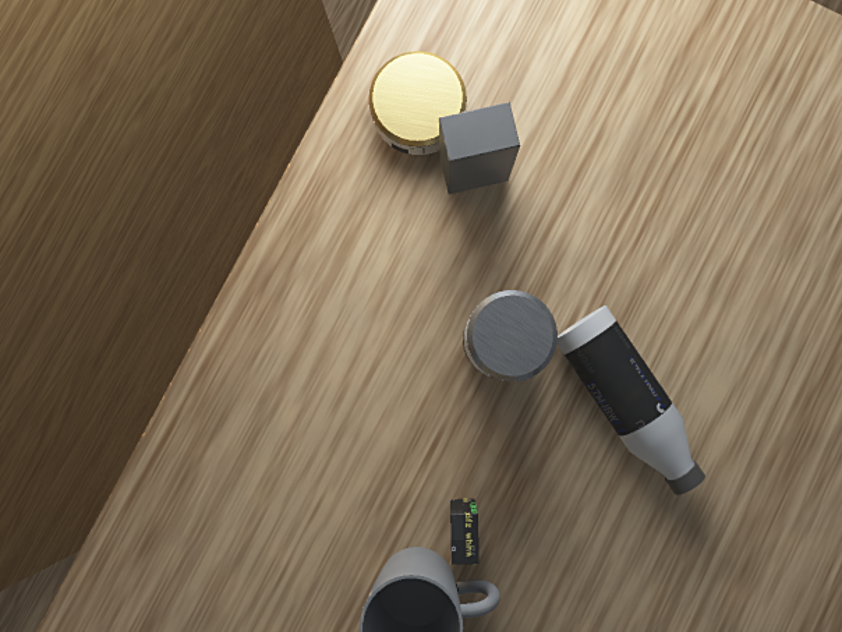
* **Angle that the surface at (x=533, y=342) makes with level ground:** 0 degrees
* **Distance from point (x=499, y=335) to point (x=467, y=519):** 15 cm
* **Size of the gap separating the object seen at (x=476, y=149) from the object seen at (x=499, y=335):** 10 cm
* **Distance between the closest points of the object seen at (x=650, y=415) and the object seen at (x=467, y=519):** 13 cm
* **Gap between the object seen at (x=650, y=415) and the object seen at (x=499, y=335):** 1 cm
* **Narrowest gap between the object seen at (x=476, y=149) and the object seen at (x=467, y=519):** 27 cm
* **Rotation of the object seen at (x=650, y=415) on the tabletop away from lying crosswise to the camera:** 57 degrees
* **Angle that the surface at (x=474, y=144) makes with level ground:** 0 degrees
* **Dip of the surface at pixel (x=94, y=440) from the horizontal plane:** 90 degrees
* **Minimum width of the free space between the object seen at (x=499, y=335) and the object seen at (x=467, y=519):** 11 cm
